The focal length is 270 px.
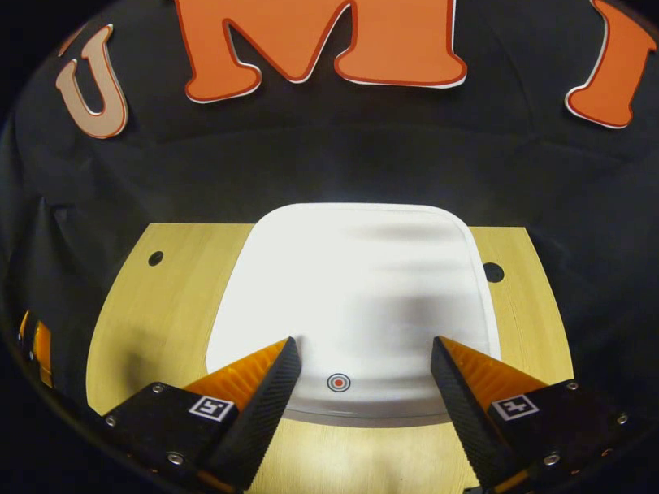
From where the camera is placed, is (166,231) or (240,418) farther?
(166,231)

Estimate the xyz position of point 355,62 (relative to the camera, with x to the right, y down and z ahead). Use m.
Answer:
(0.019, -0.212, 0.201)

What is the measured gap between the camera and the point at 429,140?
0.977ft

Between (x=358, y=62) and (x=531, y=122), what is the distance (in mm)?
235

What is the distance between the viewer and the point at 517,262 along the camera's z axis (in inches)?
16.10

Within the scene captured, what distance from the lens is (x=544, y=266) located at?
0.48 m

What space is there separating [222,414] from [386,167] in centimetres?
37.6

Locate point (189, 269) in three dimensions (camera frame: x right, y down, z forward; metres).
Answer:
(-0.325, 0.061, 0.541)

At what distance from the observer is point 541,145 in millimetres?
249

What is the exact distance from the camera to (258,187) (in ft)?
1.47

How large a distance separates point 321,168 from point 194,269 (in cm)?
38.8

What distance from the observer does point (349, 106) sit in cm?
26.5

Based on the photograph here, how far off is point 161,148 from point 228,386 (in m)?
0.44

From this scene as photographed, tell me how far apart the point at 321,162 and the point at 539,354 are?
1.615 feet

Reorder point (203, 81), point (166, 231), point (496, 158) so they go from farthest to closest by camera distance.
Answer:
point (166, 231)
point (496, 158)
point (203, 81)

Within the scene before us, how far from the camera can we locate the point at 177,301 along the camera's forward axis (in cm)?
48.7

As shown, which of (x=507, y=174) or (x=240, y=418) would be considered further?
(x=507, y=174)

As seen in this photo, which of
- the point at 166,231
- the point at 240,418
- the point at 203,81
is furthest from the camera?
the point at 166,231

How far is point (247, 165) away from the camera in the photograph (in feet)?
1.28

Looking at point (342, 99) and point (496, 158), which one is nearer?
point (342, 99)

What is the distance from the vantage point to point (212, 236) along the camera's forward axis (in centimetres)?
59.2

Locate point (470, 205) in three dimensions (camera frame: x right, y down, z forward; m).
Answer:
(0.258, -0.085, 0.426)

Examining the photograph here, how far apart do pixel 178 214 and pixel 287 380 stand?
0.60 meters
